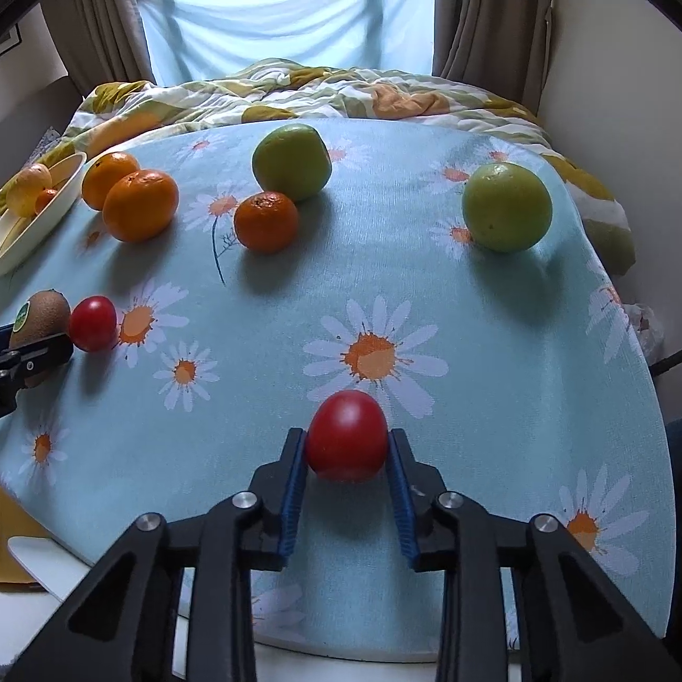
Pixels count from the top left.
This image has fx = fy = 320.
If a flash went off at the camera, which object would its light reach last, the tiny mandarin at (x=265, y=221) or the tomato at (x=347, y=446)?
the tiny mandarin

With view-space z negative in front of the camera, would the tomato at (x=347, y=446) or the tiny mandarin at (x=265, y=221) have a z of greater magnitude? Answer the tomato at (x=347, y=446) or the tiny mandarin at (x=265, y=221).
the tiny mandarin

